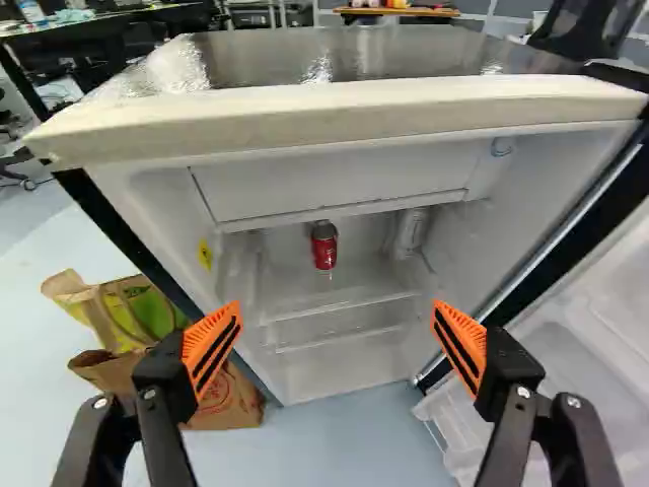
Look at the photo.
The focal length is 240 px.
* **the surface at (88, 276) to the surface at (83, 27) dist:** 45.3 inches.
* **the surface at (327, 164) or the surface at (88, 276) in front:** The surface at (327, 164).
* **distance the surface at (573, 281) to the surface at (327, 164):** 12.1 inches.
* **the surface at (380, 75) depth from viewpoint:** 7.2 inches.
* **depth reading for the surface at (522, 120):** 6.8 inches.
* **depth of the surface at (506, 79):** 7.0 inches.
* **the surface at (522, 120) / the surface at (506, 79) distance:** 1.3 inches.
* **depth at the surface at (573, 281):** 10.6 inches.
